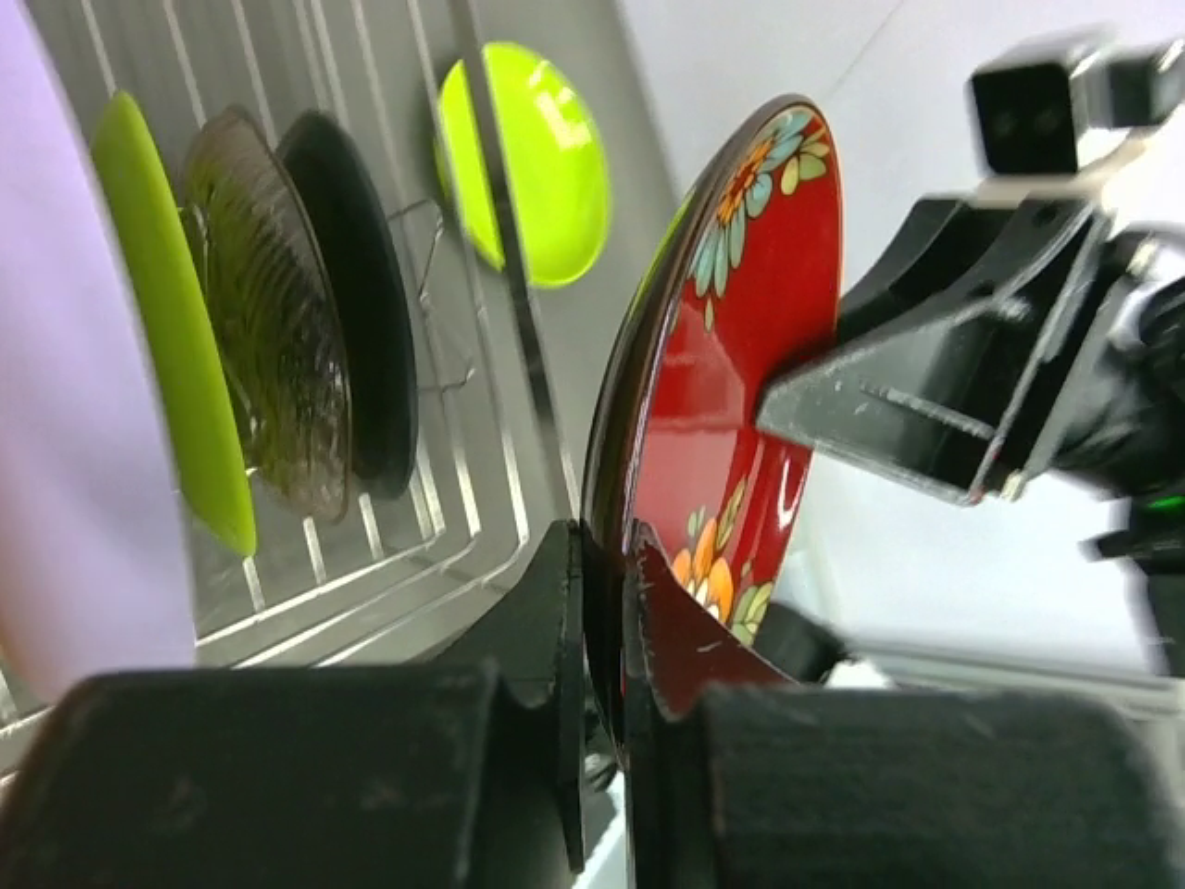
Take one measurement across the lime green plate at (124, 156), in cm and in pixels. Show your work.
True span ≈ 13.3 cm
Opposite edges: (113, 98), (234, 549)
Span in pixels = √((234 - 113)² + (549 - 98)²) = 467 px
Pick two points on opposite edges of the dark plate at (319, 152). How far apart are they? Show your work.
True span ≈ 13.2 cm
Opposite edges: (318, 111), (407, 482)
Span in pixels = √((407 - 318)² + (482 - 111)²) = 382 px
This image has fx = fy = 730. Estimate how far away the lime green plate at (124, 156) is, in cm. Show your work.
Distance from the camera = focal length × true span / span in pixels = 730 × 13.3 / 467 = 20.8 cm
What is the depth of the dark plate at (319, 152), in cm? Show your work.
Distance from the camera = focal length × true span / span in pixels = 730 × 13.2 / 382 = 25.2 cm
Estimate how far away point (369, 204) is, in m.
0.230
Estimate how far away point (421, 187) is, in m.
0.416
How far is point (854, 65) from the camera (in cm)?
55.4
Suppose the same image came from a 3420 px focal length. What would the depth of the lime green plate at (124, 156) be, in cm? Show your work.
Distance from the camera = focal length × true span / span in pixels = 3420 × 13.3 / 467 = 97.4 cm
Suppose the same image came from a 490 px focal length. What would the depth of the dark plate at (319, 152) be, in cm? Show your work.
Distance from the camera = focal length × true span / span in pixels = 490 × 13.2 / 382 = 16.9 cm
